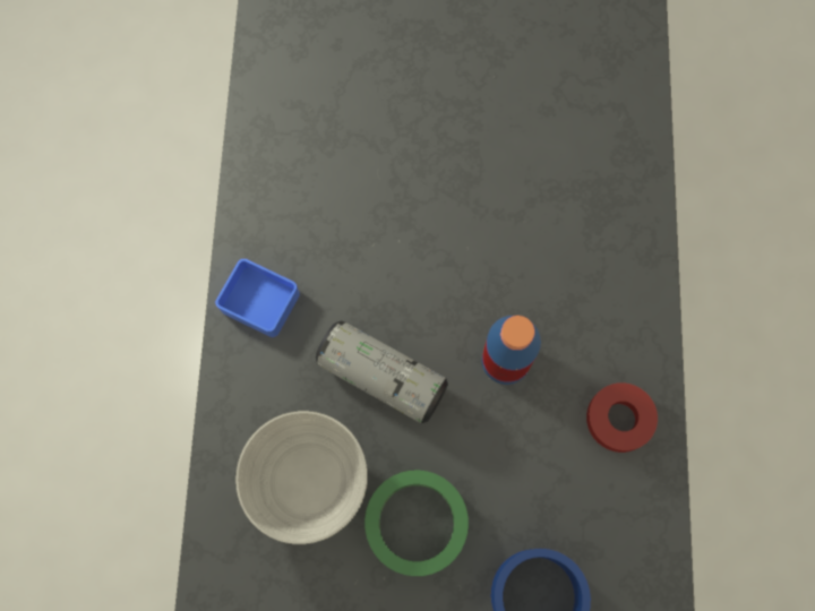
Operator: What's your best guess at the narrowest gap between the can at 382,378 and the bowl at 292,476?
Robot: about 1.9 inches
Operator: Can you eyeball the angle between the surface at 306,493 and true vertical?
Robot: about 90°
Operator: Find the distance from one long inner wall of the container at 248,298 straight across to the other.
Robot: about 2.2 inches
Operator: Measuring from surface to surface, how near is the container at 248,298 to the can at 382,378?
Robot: about 2.2 inches
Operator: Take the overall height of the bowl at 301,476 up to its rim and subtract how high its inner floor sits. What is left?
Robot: about 2.4 inches
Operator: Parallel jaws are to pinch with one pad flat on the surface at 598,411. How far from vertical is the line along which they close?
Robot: about 0°
